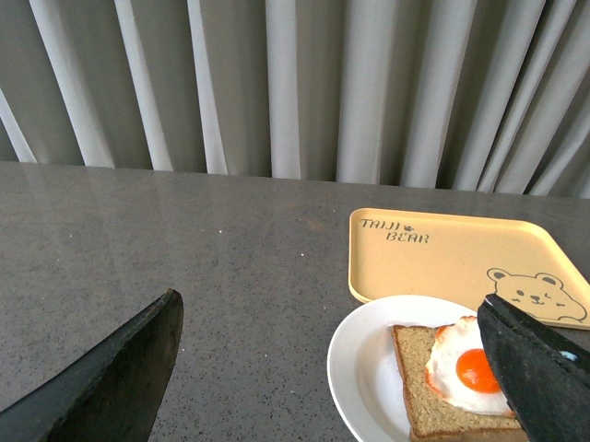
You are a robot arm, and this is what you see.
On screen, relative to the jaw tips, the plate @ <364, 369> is lower.
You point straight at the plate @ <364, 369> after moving 59 mm to the right and 227 mm down.
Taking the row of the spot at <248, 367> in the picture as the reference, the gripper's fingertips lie above it.
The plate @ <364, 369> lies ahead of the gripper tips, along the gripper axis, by 159 mm.
